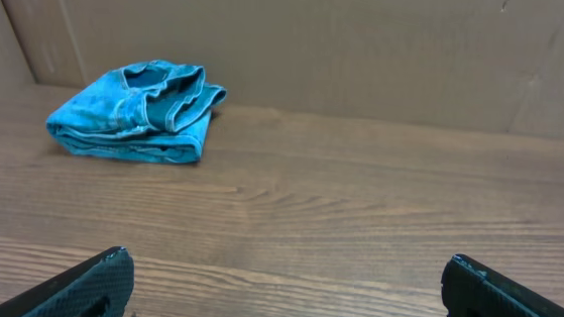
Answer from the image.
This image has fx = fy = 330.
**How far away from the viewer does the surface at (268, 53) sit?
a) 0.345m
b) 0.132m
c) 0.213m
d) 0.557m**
d) 0.557m

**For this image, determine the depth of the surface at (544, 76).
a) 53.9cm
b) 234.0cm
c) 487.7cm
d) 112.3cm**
a) 53.9cm

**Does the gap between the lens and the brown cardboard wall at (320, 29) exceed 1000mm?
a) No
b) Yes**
a) No

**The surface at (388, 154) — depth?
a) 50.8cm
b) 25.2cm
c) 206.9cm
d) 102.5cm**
a) 50.8cm

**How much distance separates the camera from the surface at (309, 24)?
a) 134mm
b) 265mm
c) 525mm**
c) 525mm

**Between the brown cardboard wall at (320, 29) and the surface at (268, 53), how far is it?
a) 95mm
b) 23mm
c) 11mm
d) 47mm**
a) 95mm

